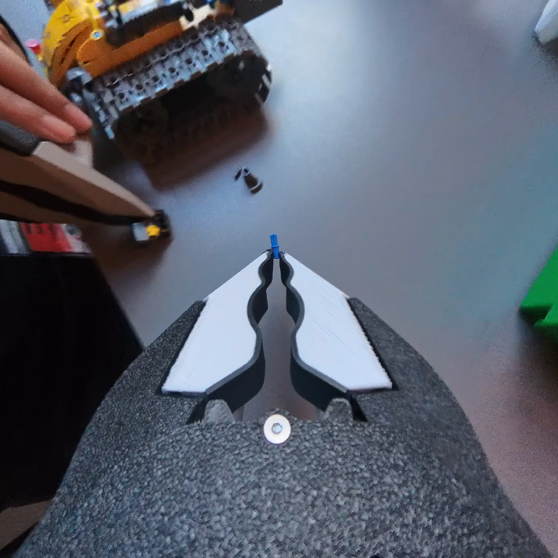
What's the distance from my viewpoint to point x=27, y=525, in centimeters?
28.6 cm
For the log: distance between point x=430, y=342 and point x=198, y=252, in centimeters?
17.9 cm
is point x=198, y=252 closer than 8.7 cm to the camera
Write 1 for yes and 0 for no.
0
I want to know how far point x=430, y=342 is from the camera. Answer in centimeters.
16.1 cm
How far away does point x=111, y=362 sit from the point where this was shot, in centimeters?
26.2 cm
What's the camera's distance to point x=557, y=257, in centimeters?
15.7 cm
